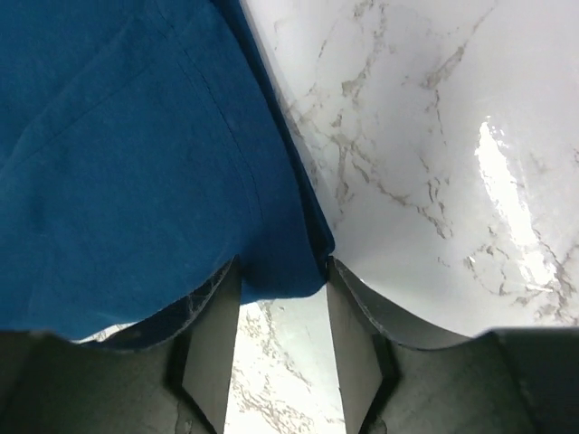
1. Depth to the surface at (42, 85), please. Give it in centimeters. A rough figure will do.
17 cm
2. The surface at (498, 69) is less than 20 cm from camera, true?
Yes
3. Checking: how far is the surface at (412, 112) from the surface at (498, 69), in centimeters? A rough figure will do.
3 cm
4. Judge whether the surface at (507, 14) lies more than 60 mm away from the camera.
Yes
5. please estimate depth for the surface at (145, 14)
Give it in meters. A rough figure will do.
0.14 m
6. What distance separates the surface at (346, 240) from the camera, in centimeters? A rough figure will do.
15 cm
